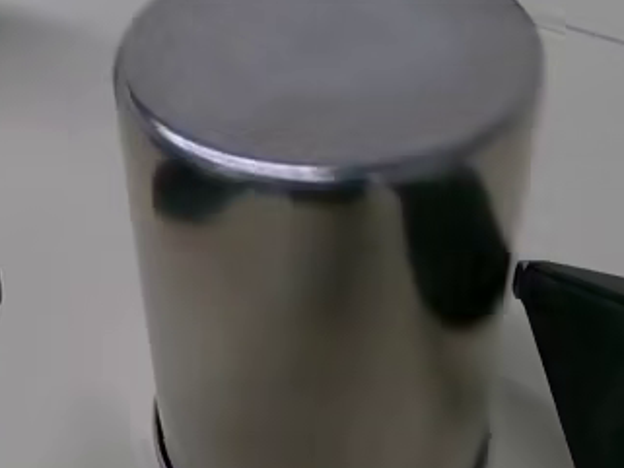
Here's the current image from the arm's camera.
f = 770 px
What depth does the camera see the spot at pixel (x=242, y=422) at?
Options: 6.5 cm | 10.7 cm | 4.0 cm | 17.5 cm
Answer: 10.7 cm
What's the distance to the spot at pixel (x=257, y=336) from the camera position?
Options: 9.7 cm | 6.0 cm | 15.6 cm | 25.2 cm
Answer: 9.7 cm
Does the spot at pixel (x=321, y=224) lie beyond 11 cm of the camera?
Options: Yes | No
Answer: No
When you look at this picture and think about how far things are from the camera, which would you say is nearer, the spot at pixel (x=22, y=49) or the spot at pixel (x=358, y=292)?
Options: the spot at pixel (x=22, y=49) | the spot at pixel (x=358, y=292)
Answer: the spot at pixel (x=358, y=292)
Estimate the camera's range to the spot at pixel (x=160, y=33).
Options: 4.5 cm | 9.8 cm
Answer: 9.8 cm
Distance, the spot at pixel (x=22, y=49) to the spot at pixel (x=321, y=224)?
Options: 20.3 cm | 208.2 cm | 95.9 cm | 44.1 cm
Answer: 20.3 cm
Report the point-to-point distance between the spot at pixel (x=160, y=33) and the spot at pixel (x=257, y=336).
Options: 2.0 cm | 8.5 cm | 4.1 cm | 1.0 cm
Answer: 4.1 cm
the spot at pixel (x=269, y=336) further than 4 cm from cam
Options: No | Yes
Answer: Yes
